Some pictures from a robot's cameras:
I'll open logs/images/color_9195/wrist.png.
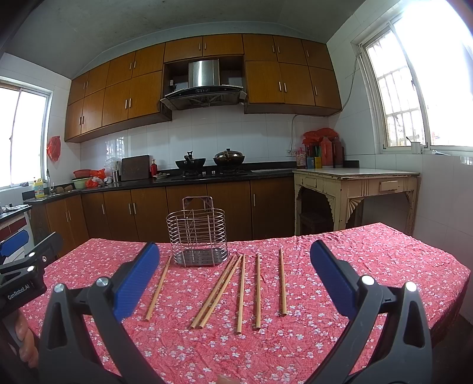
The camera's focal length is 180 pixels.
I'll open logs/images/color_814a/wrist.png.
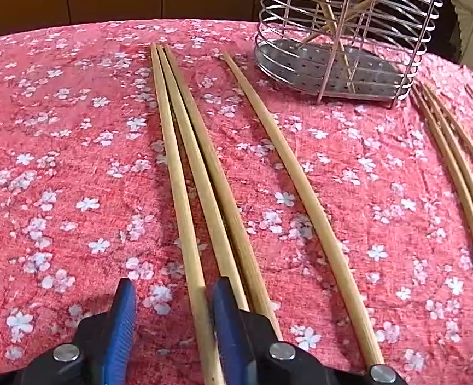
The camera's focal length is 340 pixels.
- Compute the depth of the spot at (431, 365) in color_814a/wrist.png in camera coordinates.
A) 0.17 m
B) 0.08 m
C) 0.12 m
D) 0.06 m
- C) 0.12 m
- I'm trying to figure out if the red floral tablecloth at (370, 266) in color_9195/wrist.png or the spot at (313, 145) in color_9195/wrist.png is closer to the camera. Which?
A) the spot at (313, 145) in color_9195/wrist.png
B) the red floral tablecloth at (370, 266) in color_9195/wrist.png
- B) the red floral tablecloth at (370, 266) in color_9195/wrist.png
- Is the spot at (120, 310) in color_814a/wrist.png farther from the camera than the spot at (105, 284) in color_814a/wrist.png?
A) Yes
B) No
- B) No
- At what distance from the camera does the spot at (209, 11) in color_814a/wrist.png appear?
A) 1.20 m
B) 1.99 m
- A) 1.20 m
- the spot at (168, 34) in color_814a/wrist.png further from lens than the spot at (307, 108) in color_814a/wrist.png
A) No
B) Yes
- B) Yes
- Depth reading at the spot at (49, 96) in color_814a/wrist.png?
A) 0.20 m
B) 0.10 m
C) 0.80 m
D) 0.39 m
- A) 0.20 m
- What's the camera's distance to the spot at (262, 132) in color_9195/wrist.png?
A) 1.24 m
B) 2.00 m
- B) 2.00 m
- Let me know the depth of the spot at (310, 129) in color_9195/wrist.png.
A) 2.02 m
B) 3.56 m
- A) 2.02 m
